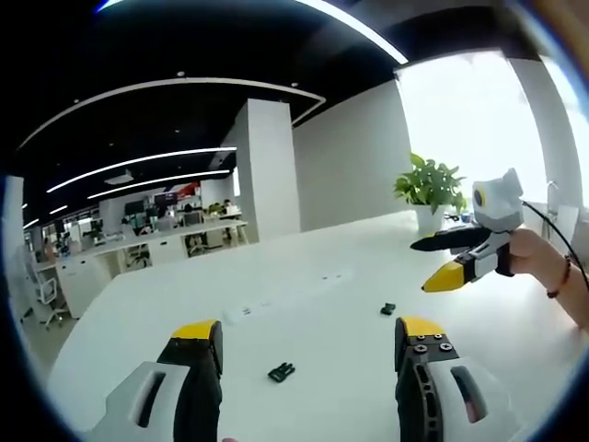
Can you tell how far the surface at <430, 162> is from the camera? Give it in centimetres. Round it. 70 centimetres
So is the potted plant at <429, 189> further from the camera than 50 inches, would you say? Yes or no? No
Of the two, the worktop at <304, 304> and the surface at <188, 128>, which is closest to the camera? The worktop at <304, 304>
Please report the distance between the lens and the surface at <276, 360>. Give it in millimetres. 198 millimetres
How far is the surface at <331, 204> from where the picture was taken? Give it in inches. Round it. 120 inches
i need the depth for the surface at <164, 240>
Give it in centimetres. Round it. 156 centimetres
